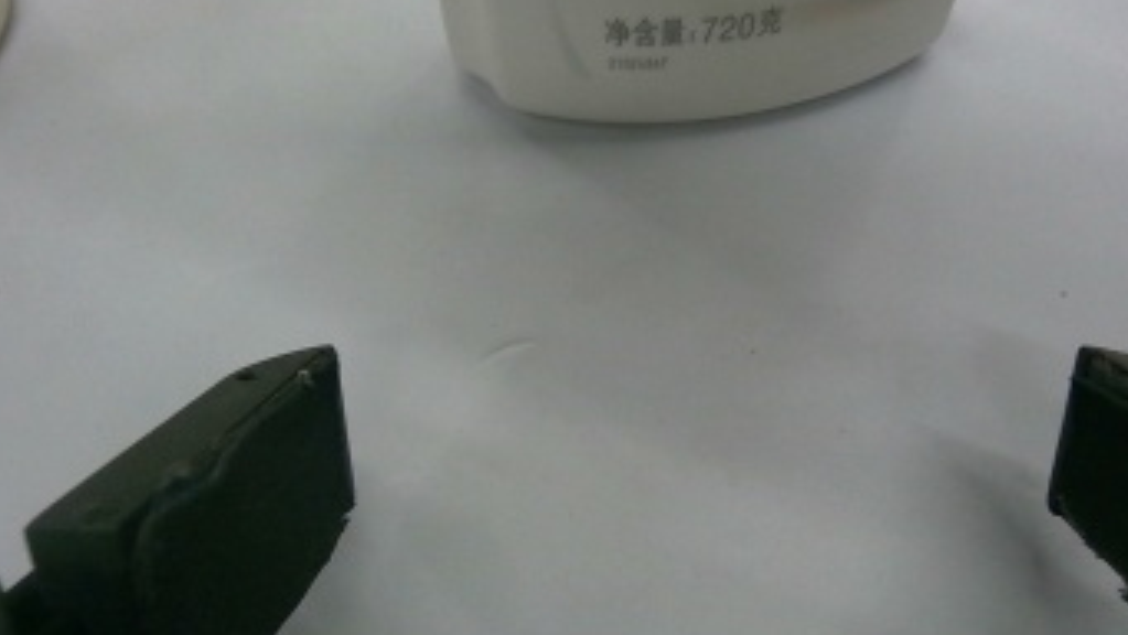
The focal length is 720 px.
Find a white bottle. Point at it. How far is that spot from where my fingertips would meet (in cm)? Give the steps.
Where the fingertips would meet: pixel (690, 368), depth: about 11.2 cm
White bottle: pixel (616, 24), depth: about 11.8 cm
Forward = object depth - fingertip depth = 11.8 - 11.2 = 0.6 cm
Right of the fingertips: about -1.2 cm
Down from the fingertips: about -5.6 cm
Straight-line distance = sqrt(forward^2 + right^2 + down^2) = sqrt(0.6^2 + (-1.2)^2 + (-5.6)^2) = 5.8 cm
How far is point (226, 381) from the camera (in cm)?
7.5
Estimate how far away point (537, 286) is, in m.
0.124
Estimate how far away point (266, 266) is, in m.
0.127
